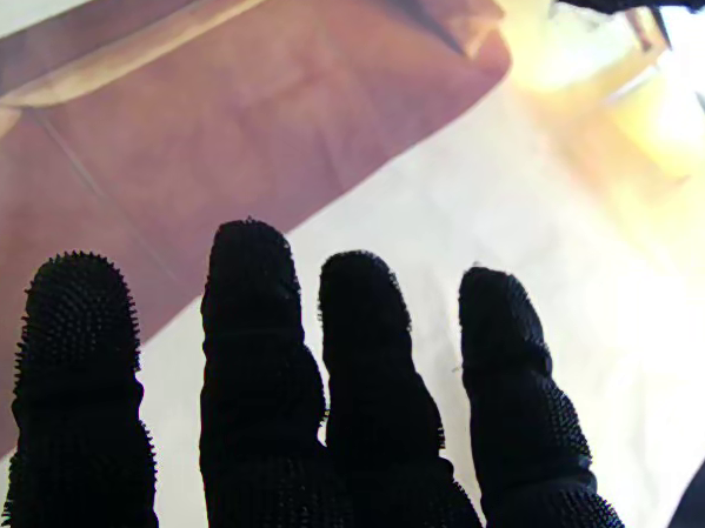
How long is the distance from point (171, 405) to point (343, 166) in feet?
1.218

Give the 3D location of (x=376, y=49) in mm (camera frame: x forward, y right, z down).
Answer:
(908, 35, -304)

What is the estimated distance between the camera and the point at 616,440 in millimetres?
1052

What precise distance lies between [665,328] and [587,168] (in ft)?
1.095

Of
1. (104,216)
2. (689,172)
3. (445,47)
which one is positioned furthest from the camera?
(689,172)

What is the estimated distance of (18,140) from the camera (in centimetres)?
74.4

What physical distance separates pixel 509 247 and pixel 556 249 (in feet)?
0.313

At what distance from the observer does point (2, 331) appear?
0.741 m

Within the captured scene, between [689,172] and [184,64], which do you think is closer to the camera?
[184,64]

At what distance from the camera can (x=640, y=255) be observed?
1.109 meters

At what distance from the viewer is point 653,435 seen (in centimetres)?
108.6

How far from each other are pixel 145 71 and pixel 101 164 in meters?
0.120

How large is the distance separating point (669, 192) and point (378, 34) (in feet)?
2.123

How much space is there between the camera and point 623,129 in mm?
1113

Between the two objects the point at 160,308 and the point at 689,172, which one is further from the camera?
the point at 689,172

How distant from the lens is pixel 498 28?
99.8 cm

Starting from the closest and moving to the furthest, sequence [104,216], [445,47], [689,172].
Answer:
[104,216] < [445,47] < [689,172]

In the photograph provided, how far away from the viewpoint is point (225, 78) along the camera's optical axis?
0.824m

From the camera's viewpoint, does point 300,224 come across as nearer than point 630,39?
Yes

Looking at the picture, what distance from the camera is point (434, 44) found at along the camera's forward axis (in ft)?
3.109

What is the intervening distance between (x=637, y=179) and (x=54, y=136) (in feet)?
3.025

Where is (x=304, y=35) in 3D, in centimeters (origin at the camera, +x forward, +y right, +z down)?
(86.1, -6.1, -30.3)

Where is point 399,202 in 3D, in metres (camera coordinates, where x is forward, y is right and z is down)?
(0.923, 0.070, -0.088)
